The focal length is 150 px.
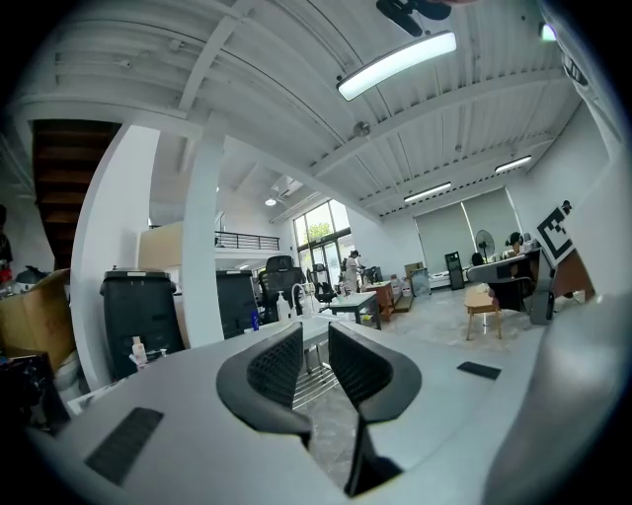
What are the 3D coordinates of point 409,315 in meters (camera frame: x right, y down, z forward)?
(2.046, 1.406, 2.845)

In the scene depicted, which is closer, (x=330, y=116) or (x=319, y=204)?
(x=330, y=116)

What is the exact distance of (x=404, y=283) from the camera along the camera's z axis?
432.6 cm

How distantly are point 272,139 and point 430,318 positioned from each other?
3982 mm

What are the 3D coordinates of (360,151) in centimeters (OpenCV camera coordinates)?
(63.2, -143.4, 185.0)

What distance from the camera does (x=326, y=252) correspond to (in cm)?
709.2

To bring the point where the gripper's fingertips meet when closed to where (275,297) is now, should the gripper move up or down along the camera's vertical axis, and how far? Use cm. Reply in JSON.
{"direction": "down", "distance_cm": 48.3}

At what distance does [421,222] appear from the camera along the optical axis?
4630mm

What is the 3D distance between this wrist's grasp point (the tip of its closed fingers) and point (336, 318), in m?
1.214

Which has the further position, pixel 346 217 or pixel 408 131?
pixel 346 217

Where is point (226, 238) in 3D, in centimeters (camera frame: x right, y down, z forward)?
(-419.8, -63.2, 635.6)

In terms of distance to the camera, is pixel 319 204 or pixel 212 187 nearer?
pixel 212 187

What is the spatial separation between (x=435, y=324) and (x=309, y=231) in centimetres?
653.7

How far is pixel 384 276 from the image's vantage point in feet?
17.096

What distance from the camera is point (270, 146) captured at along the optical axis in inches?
64.02

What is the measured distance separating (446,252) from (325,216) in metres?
5.287

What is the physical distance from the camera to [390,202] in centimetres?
423.8

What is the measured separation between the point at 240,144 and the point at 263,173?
18.729 feet

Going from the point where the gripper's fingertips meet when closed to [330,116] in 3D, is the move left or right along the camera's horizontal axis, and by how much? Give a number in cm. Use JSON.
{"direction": "right", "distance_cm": 15.8}

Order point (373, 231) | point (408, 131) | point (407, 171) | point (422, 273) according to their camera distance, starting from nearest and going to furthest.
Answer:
point (408, 131) → point (407, 171) → point (422, 273) → point (373, 231)

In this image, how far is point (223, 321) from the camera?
1.103 meters

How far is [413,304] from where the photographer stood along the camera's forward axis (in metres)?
3.530

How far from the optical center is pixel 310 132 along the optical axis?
1636mm

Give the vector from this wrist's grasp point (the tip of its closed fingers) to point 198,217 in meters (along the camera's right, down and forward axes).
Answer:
(-0.832, -0.294, 0.767)

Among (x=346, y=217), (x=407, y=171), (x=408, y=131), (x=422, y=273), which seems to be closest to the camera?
(x=408, y=131)

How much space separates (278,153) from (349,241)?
16.856 feet

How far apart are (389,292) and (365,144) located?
2942 mm
